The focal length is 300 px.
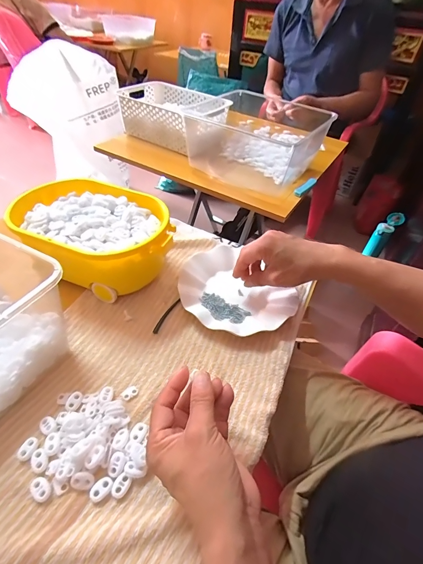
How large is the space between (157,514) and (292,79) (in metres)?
1.457

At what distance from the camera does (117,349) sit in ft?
1.321

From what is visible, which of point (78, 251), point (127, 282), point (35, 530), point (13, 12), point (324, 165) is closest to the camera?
point (35, 530)

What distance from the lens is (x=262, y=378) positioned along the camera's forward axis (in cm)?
38.7

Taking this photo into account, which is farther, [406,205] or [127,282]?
[406,205]

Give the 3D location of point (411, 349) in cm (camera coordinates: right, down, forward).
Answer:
(29.5, 10.0, 43.9)

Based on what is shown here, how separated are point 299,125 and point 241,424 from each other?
3.757ft

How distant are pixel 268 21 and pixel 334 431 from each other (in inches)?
67.91

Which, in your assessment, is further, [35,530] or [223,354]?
[223,354]

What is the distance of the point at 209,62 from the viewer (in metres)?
1.470

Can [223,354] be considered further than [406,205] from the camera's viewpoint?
No

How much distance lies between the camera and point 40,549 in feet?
0.843

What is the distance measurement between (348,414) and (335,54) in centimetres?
128.9

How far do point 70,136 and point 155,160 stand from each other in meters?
0.654

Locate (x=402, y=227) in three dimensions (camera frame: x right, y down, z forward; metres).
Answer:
(0.772, -0.219, 1.201)

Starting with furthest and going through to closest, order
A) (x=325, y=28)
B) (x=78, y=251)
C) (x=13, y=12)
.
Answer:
1. (x=13, y=12)
2. (x=325, y=28)
3. (x=78, y=251)

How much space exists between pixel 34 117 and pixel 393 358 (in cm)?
143.4

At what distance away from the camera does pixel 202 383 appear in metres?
0.285

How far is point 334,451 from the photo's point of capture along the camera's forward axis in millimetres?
391

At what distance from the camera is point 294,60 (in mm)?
1175

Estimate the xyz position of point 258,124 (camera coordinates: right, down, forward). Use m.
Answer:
(0.174, -0.579, 1.091)

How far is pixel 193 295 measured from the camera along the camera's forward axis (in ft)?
1.516

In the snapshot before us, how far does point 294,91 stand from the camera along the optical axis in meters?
1.260
